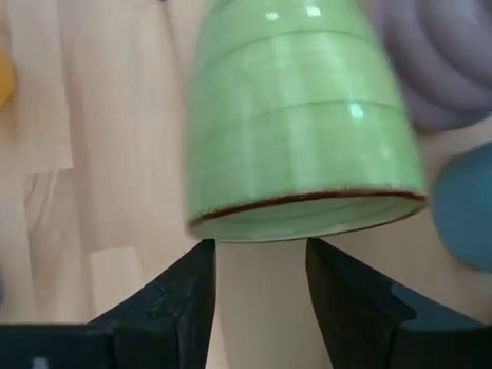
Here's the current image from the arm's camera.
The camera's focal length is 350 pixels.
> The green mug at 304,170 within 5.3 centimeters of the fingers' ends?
yep
